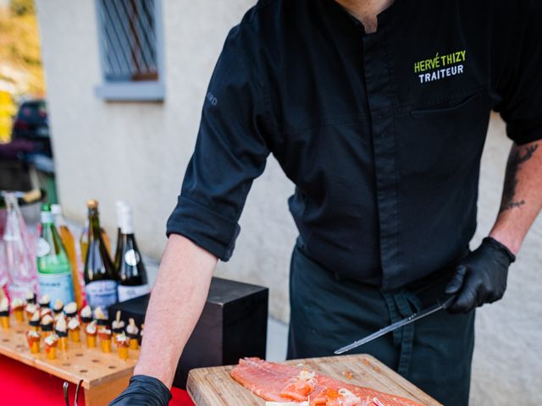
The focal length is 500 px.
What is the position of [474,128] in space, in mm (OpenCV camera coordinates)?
(574, -211, 1401)

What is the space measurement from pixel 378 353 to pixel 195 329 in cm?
54

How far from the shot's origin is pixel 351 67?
1313 mm

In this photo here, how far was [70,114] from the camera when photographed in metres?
6.11

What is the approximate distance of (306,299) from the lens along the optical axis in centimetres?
162

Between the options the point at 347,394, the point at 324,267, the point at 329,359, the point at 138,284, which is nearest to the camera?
the point at 347,394

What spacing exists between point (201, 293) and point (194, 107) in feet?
10.3

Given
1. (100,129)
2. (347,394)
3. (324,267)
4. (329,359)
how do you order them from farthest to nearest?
(100,129), (324,267), (329,359), (347,394)

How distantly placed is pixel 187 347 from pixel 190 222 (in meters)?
0.42

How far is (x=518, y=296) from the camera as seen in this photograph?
7.94 feet

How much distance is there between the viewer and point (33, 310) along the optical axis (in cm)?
157

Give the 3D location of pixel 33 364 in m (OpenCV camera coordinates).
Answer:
(-0.64, 0.44, 1.35)

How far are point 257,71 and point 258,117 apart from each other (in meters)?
0.12

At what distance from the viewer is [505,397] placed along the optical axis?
255 cm

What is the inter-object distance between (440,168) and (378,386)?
601 mm

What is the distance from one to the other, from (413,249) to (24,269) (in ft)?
5.18

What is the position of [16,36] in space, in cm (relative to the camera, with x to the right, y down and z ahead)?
(-1033, -675, 2019)

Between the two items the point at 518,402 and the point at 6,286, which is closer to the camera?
the point at 6,286

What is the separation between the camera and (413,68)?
1.32 m

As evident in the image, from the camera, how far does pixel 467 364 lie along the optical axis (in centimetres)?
160

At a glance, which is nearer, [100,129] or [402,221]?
[402,221]

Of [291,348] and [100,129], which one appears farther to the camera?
[100,129]

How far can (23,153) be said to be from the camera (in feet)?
23.4
